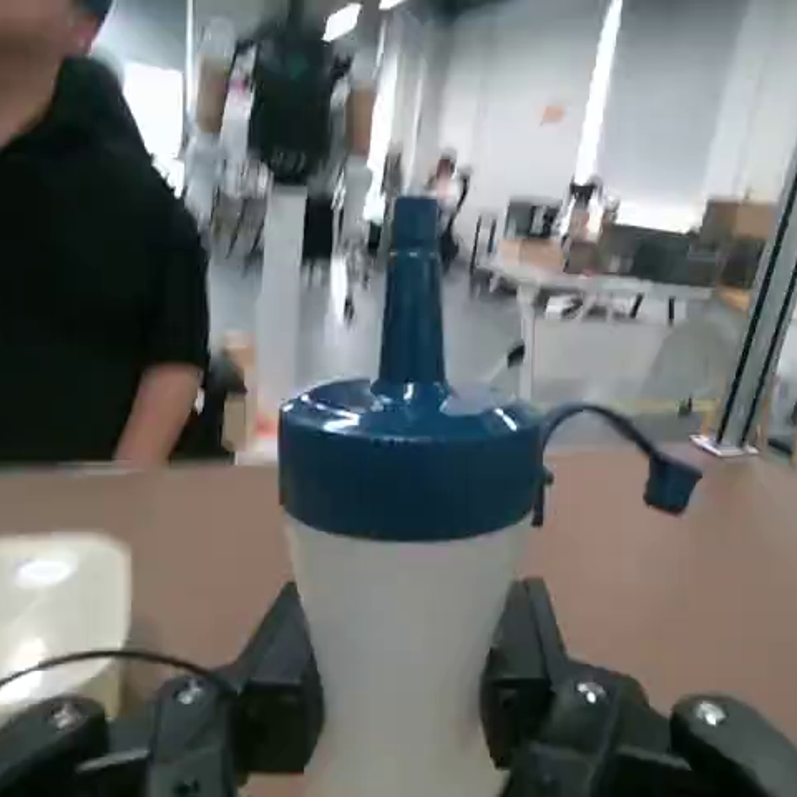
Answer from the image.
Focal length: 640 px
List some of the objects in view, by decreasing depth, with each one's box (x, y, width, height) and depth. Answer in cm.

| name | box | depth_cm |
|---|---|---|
| cardboard box | [699, 198, 78, 48] | 277.8 |
| white table | [485, 256, 229, 144] | 236.0 |

